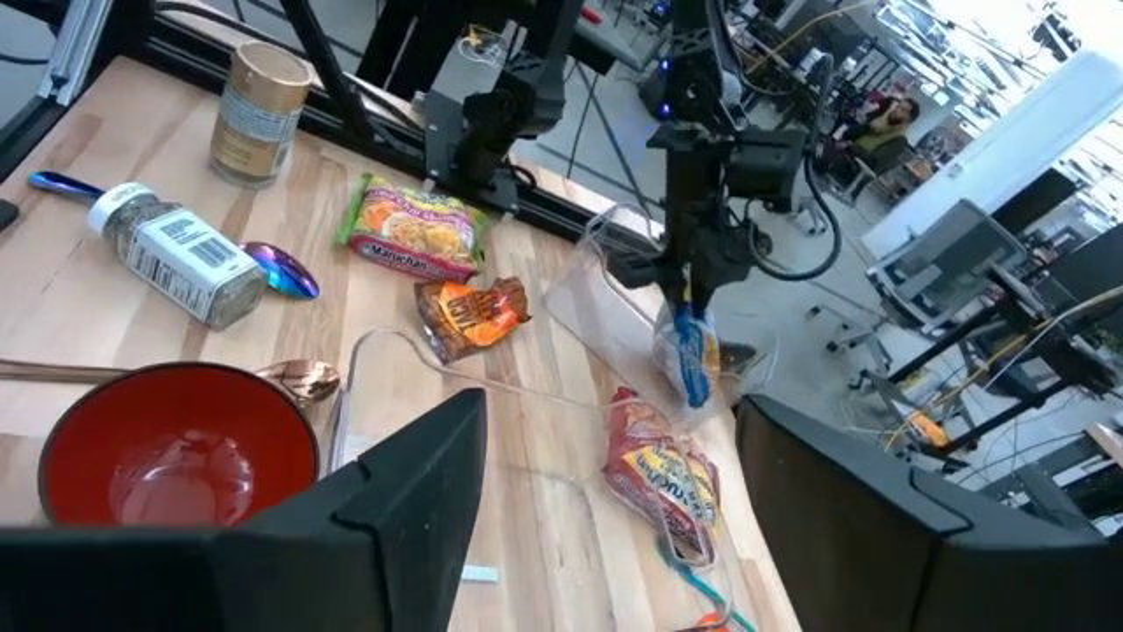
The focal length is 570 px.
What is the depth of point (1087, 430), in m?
2.43
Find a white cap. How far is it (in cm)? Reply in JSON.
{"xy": [111, 201], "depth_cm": 37.3}
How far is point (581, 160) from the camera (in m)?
3.50
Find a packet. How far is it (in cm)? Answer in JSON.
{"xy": [469, 316], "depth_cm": 54.5}
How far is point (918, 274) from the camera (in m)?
3.51
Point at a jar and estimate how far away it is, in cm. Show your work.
Location: (178, 253)
Edge pixels: (153, 285), (201, 219)
Size in the image = √((201 - 153)² + (285 - 219)²) = 82 px
Actual size ≈ 5.4 cm
Distance = focal length · actual size / size in the image = 570 · 5.4 / 82 = 37.5 cm
